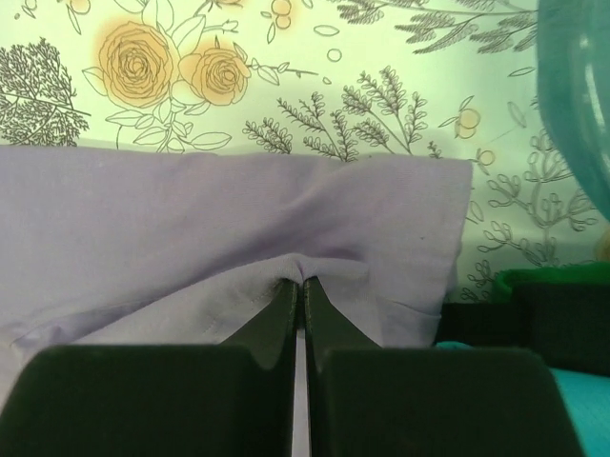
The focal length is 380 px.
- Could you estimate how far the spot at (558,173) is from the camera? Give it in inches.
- Roughly 6.9 in.
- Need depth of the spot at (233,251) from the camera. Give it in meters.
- Roughly 0.189 m.
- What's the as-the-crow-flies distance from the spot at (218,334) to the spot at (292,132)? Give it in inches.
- Roughly 4.0 in.
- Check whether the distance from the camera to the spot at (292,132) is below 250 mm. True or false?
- True.
